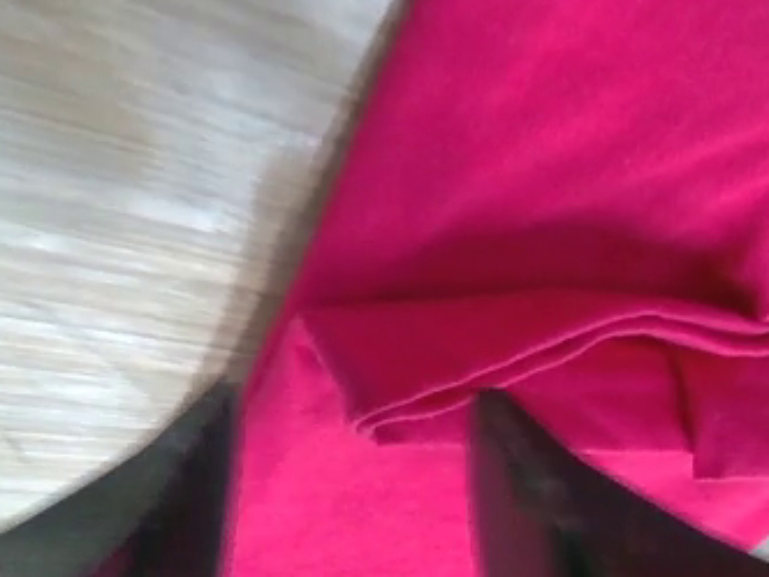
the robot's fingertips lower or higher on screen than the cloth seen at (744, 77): Lower.
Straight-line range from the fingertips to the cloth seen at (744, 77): 3.7 inches.
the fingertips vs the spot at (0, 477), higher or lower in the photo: Higher.
